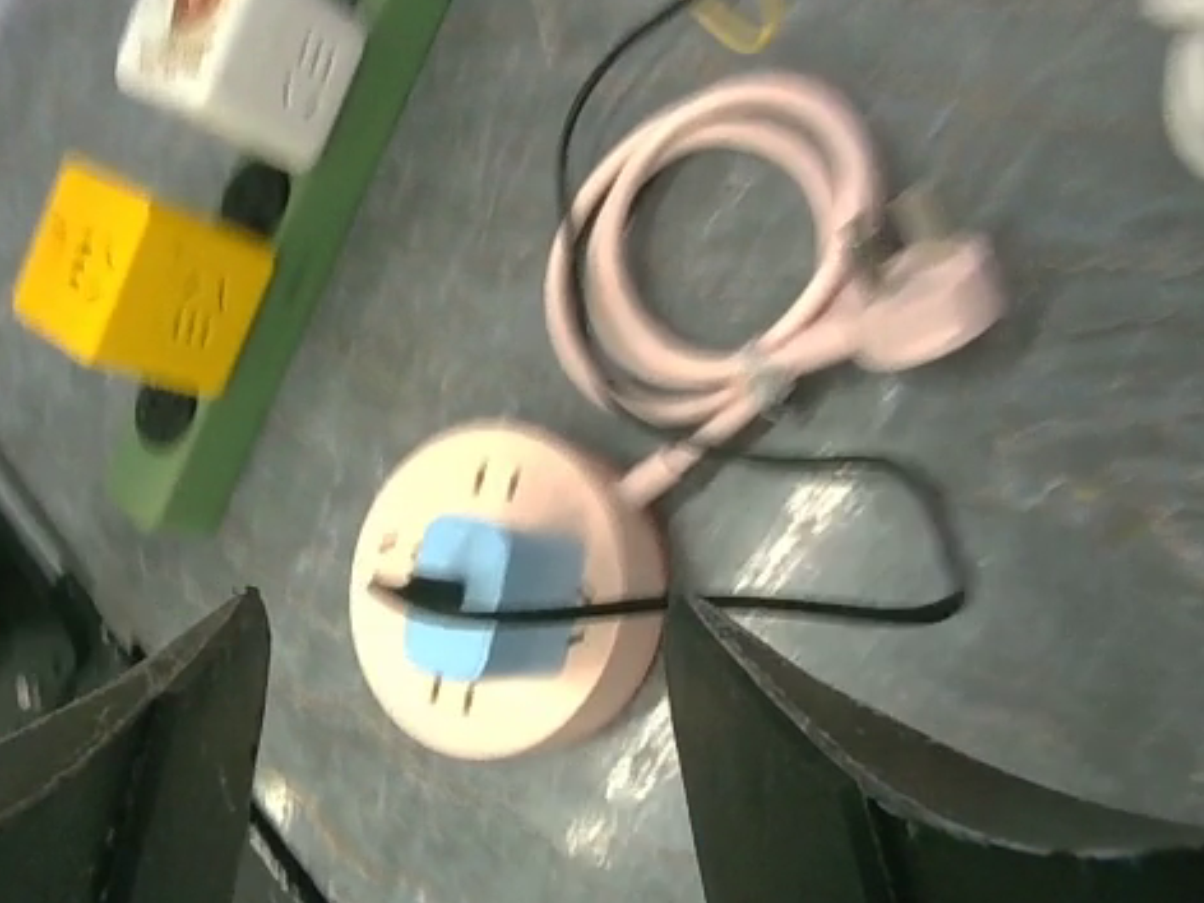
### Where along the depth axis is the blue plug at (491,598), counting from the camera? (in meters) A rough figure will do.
Approximately 0.25 meters.

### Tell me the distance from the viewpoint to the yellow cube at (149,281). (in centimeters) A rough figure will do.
Estimated at 34 centimeters.

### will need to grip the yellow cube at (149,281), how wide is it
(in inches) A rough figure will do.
It measures about 3 inches.

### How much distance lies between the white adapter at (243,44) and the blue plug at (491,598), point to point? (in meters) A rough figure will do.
Roughly 0.20 meters in a straight line.

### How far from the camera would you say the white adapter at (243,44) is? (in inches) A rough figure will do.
The white adapter at (243,44) sits about 13 inches away.

